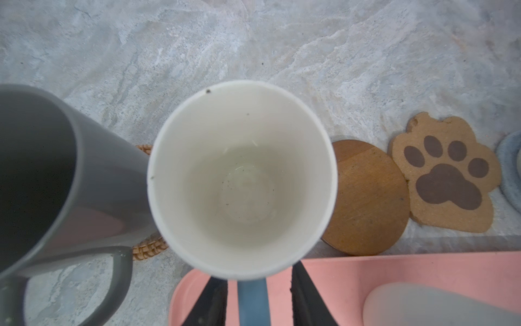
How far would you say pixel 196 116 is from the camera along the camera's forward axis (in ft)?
0.305

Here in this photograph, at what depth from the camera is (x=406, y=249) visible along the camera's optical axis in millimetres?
184

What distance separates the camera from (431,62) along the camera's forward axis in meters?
0.236

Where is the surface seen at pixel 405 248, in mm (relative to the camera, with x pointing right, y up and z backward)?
(150, -76, -184)

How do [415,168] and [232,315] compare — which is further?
[415,168]

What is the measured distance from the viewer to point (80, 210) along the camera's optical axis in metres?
0.075

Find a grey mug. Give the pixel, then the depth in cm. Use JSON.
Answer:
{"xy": [42, 169], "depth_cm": 11.5}

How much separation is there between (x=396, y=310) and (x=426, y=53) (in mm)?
286

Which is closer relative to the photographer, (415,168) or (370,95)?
(415,168)

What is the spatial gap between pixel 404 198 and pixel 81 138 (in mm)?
251

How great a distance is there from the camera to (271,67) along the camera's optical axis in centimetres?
22.9

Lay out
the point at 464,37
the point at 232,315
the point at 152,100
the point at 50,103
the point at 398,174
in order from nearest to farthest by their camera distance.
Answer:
the point at 50,103 < the point at 232,315 < the point at 398,174 < the point at 152,100 < the point at 464,37

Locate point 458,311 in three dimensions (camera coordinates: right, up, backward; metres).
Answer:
(0.118, -0.079, -0.107)

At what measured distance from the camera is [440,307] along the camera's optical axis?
112 mm

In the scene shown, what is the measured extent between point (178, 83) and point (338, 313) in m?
0.281

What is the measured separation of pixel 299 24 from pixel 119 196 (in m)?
0.277

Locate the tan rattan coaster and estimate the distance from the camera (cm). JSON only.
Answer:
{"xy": [147, 248], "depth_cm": 17.5}

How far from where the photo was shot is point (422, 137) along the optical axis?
204 mm

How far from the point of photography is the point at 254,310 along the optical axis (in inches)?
3.04
